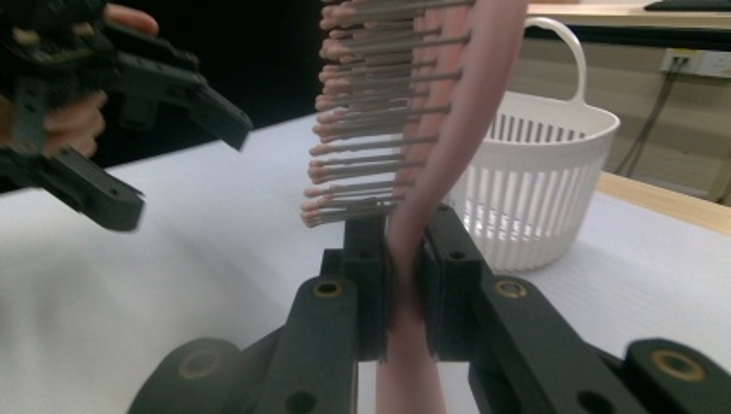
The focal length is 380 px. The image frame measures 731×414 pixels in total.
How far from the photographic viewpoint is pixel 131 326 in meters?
0.24

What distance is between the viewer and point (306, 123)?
0.58 meters

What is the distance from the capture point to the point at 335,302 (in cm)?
6.8

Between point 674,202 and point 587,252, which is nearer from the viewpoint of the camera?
point 587,252

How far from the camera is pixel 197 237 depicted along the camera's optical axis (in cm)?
32.8

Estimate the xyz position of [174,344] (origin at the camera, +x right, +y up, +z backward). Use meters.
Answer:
(-0.116, -0.084, -0.228)

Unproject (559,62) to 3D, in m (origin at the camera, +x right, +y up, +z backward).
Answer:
(0.696, 0.511, -1.331)

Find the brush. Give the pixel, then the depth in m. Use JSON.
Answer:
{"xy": [449, 130], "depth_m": 0.071}

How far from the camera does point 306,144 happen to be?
506mm

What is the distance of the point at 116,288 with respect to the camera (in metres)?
0.28

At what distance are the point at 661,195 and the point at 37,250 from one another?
60.3 centimetres

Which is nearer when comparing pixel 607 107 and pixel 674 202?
pixel 674 202

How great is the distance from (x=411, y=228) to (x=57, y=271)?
33.5 centimetres

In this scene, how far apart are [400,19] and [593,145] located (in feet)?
0.63

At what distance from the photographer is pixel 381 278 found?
7.8cm

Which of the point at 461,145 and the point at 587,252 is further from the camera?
the point at 587,252

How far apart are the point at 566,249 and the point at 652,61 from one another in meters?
1.22

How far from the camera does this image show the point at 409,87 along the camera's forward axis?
76 millimetres
